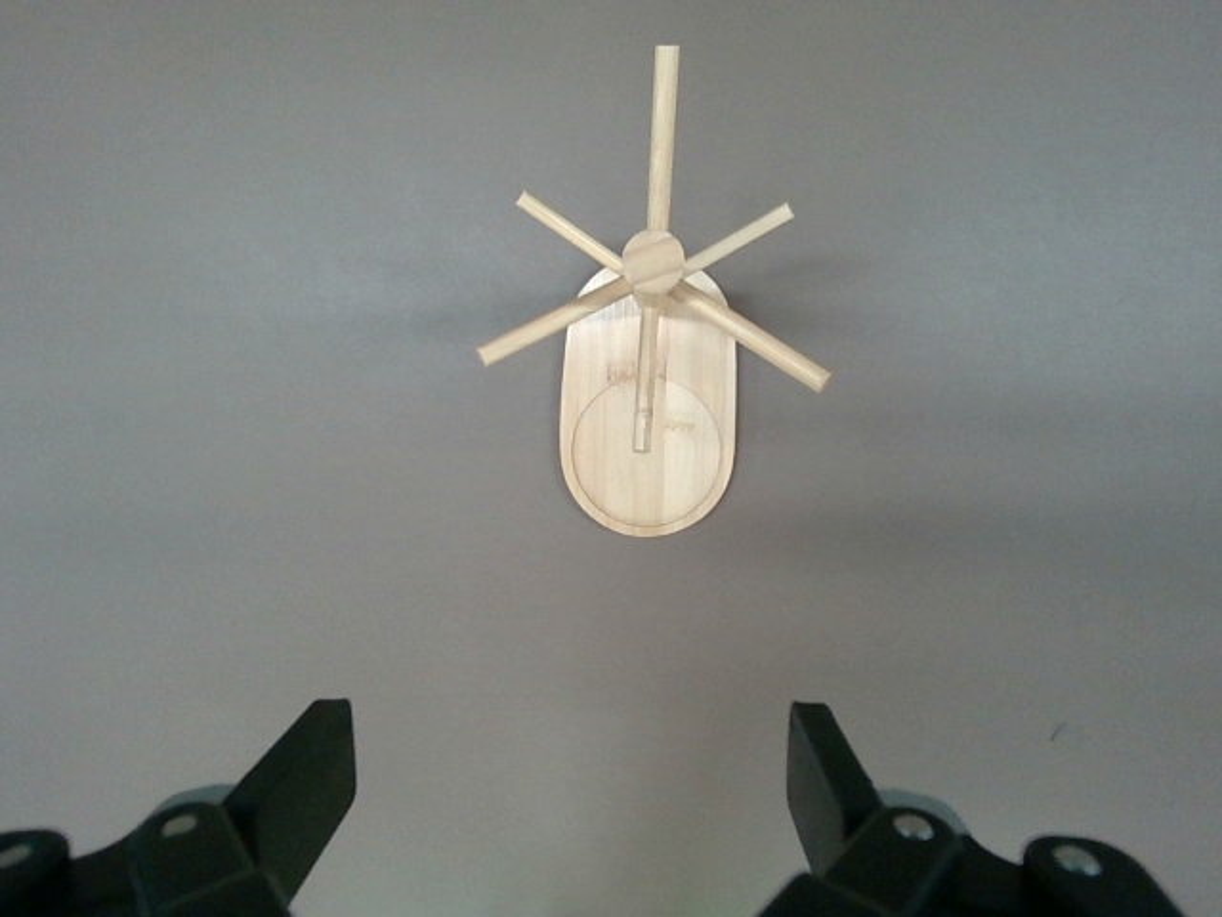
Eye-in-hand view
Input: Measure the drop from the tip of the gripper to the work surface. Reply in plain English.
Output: The fingertips are 43.8 centimeters off the work surface.
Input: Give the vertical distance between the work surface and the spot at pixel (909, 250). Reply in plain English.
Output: Relative to the work surface, the height of the spot at pixel (909, 250) is 0.0 centimeters.
